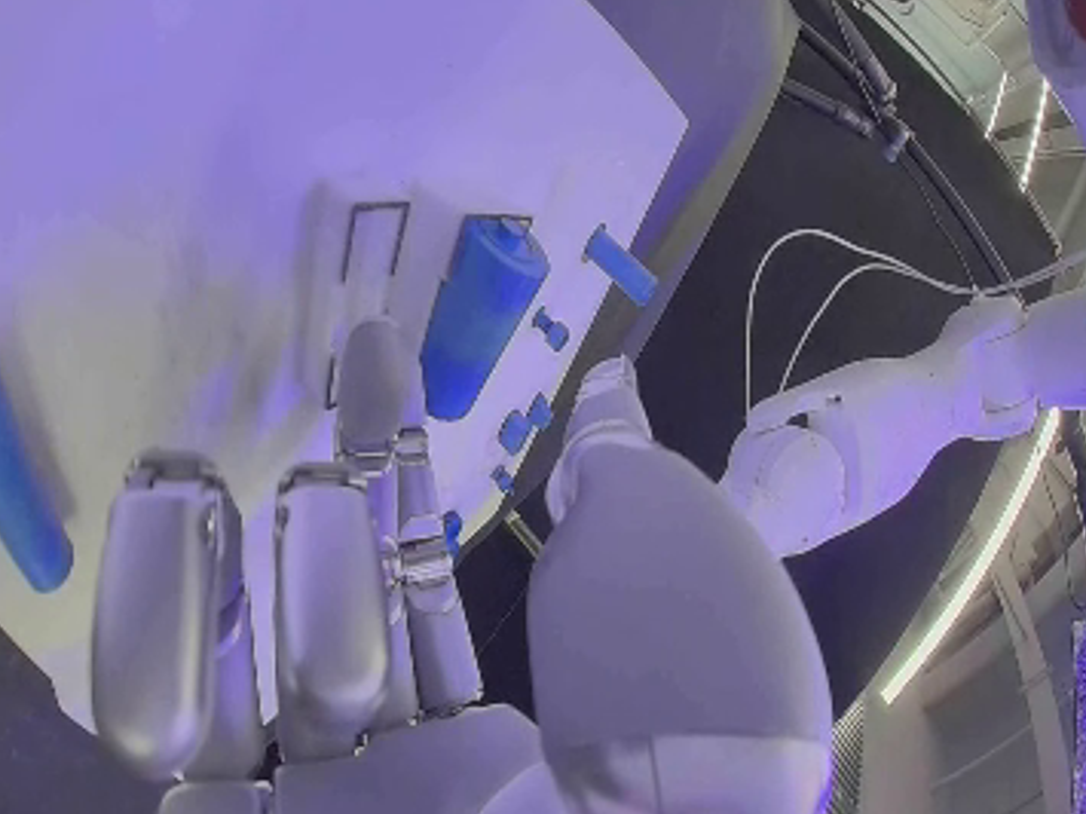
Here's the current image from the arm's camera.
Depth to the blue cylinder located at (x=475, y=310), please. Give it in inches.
5.3
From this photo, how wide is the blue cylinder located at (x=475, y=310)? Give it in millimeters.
30
